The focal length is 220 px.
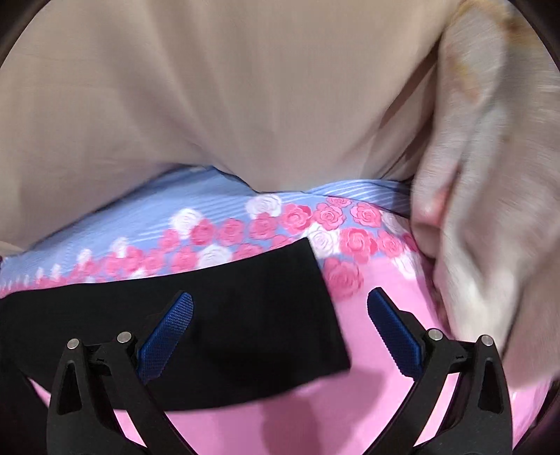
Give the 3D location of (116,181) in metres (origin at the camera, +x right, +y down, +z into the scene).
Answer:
(-0.206, -0.059, 0.211)

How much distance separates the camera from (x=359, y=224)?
8.47 inches

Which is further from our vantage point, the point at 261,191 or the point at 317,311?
the point at 261,191

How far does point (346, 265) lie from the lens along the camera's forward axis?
0.189 m

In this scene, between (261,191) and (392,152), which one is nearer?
(392,152)

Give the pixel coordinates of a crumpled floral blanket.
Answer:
[490, 209]

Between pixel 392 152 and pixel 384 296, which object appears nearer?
pixel 384 296

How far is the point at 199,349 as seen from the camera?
0.483ft

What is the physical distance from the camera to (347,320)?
15.8 cm

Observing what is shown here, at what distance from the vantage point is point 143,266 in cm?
21.1

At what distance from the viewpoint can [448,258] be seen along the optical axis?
4.97 inches

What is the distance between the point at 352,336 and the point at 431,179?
137 millimetres

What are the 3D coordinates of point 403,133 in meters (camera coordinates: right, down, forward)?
(0.122, -0.094, 0.174)

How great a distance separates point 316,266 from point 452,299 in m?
0.125

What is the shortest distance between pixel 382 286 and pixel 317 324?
0.068 meters

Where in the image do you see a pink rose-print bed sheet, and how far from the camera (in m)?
(356, 315), 0.160 m

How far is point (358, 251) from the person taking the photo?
19.7 cm

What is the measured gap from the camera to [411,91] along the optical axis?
5.23 inches

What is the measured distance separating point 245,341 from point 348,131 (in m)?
0.200
